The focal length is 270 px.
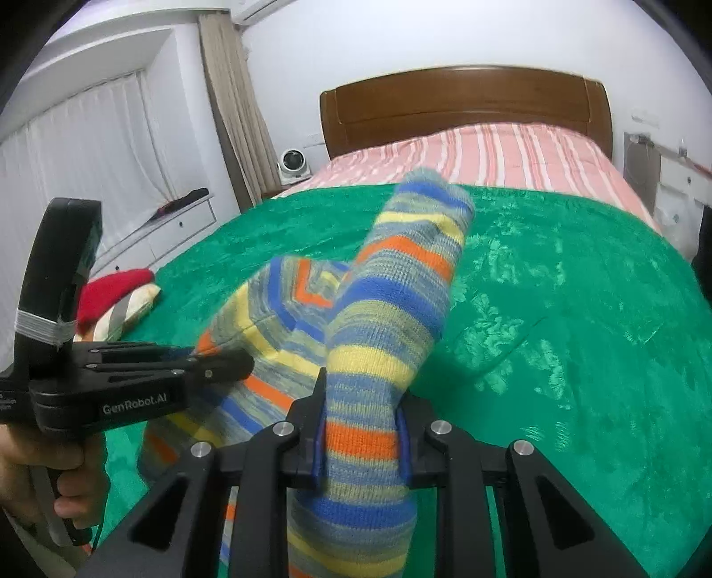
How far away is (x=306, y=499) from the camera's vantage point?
71 mm

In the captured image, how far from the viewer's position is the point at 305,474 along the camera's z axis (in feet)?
0.206

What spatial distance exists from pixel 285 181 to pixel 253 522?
2.110 meters

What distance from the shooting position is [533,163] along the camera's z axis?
2.674ft

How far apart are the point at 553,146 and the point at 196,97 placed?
91.08 inches

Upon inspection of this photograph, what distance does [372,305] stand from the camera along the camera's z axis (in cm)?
10.2

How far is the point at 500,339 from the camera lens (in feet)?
0.879

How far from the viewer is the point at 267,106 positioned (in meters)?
1.667

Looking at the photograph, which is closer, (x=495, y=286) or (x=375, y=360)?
(x=375, y=360)

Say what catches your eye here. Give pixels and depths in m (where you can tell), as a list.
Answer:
- green blanket (579, 311): 0.262 m
- wooden headboard (463, 107): 1.113 m
- red cloth (111, 289)
- striped knit sock (392, 311): 0.100 m

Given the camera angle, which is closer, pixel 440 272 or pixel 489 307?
pixel 440 272

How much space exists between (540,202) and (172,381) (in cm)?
76.5

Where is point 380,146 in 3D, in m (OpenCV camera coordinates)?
(0.134, -0.945, 1.443)

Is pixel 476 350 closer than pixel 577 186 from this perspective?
Yes

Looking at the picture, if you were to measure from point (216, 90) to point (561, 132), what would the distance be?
86.63 inches

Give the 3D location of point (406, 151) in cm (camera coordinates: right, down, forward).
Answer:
(24.5, -77.3, 122.2)

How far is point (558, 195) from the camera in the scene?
1.905 ft

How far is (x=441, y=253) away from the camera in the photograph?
0.113 meters
